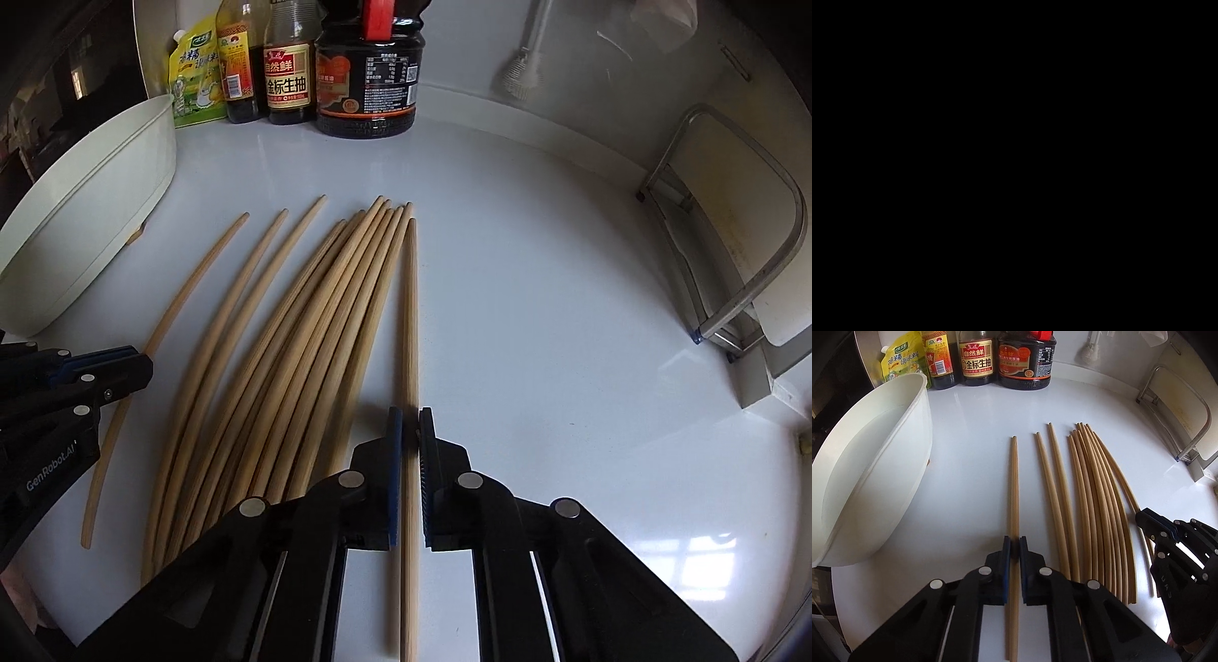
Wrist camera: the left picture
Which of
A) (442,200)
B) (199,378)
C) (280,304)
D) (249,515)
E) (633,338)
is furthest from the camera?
(442,200)

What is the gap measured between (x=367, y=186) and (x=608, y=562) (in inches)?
9.56

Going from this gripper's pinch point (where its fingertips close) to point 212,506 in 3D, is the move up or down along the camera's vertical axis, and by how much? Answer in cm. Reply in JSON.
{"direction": "down", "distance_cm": 3.0}

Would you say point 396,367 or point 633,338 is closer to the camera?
point 396,367

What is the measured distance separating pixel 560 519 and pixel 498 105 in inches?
14.51

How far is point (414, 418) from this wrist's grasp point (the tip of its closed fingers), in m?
0.007

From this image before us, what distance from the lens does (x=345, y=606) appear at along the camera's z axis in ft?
0.30

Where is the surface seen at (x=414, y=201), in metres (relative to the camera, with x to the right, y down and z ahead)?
(0.005, -0.102, 0.204)

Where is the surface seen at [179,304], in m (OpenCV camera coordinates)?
(-0.133, -0.024, 0.145)

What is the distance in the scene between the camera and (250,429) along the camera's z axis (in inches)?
4.65

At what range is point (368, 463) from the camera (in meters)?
0.09

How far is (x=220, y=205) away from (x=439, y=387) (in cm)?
20.7

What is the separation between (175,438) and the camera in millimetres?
110

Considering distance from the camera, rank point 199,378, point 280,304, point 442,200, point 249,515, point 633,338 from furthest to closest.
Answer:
point 442,200 > point 633,338 > point 280,304 > point 199,378 > point 249,515

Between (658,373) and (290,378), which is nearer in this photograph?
(290,378)

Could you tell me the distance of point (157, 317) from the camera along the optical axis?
0.460 ft

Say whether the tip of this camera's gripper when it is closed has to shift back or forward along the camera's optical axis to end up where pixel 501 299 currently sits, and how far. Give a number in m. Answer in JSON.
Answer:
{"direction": "forward", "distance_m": 0.041}

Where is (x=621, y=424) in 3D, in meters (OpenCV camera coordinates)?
(0.119, 0.043, 0.141)

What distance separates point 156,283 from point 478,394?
207 mm

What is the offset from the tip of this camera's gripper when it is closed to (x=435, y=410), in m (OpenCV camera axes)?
(0.011, -0.008, 0.007)

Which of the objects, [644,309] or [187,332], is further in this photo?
[644,309]

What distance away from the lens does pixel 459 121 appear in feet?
0.94

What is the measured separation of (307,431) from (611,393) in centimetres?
16.0

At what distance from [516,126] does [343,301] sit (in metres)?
0.30

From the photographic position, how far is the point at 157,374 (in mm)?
125

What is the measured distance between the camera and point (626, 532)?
112mm

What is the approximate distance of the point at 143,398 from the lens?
4.66 inches
